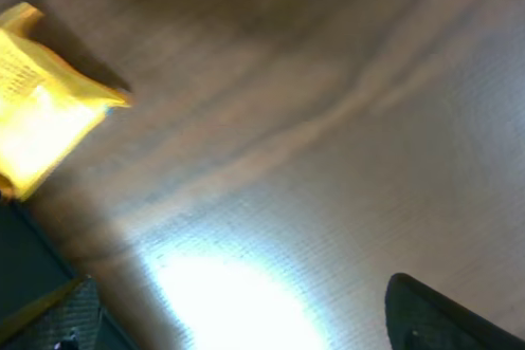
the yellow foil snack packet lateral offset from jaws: Left 9 cm
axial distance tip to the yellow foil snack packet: 7 cm
